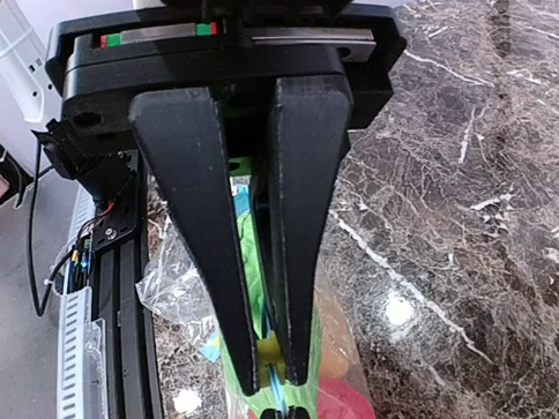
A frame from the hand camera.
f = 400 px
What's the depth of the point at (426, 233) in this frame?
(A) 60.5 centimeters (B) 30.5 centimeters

B

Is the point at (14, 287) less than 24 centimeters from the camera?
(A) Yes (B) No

B

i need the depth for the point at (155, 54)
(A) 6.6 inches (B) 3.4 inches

B

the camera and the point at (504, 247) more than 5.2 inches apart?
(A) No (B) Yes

B

